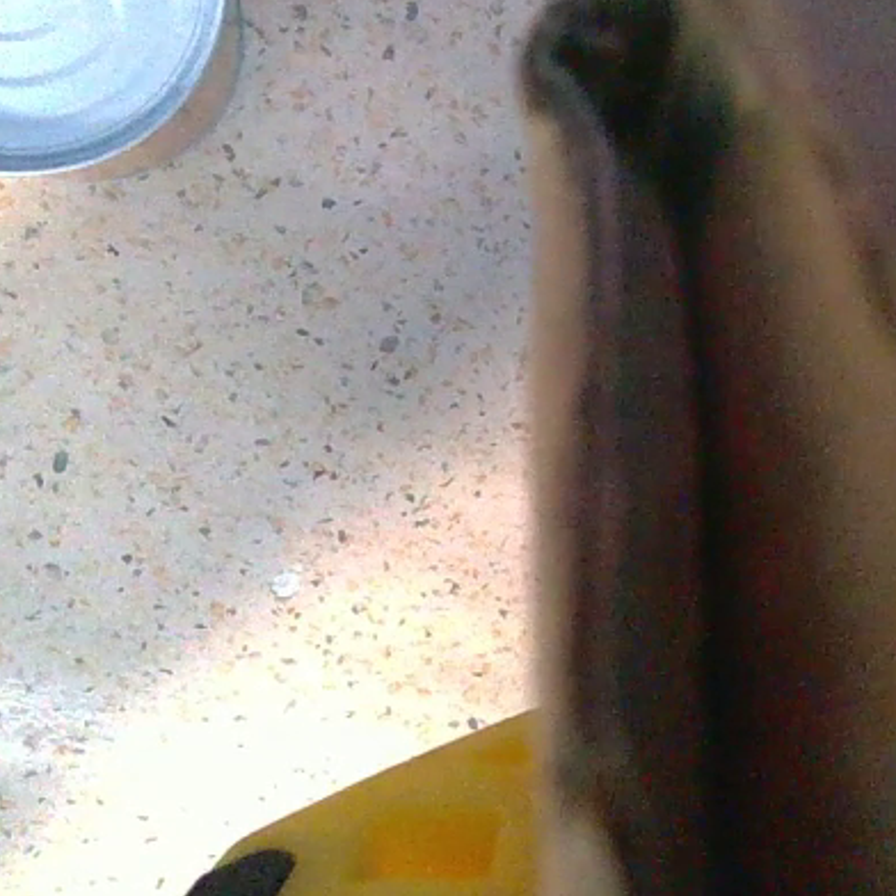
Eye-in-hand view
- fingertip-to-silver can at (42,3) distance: 15 cm
